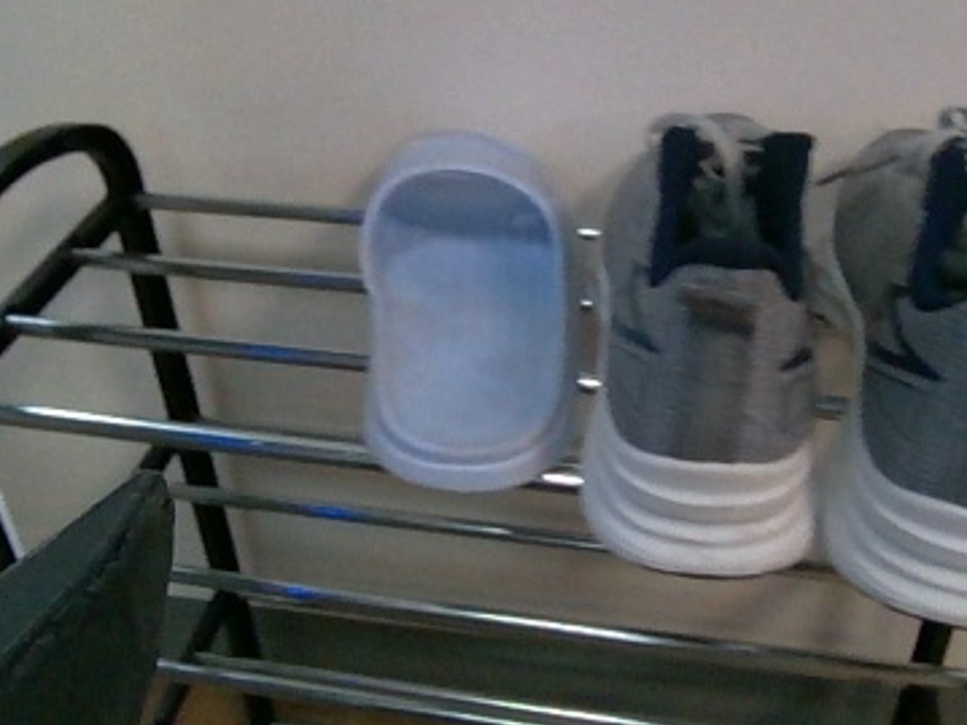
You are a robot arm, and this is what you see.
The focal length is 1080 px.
**Question:** The sandal, left or right of the fingertips, and how much (cm)? Use signs: + is left.
**Answer:** 3.8

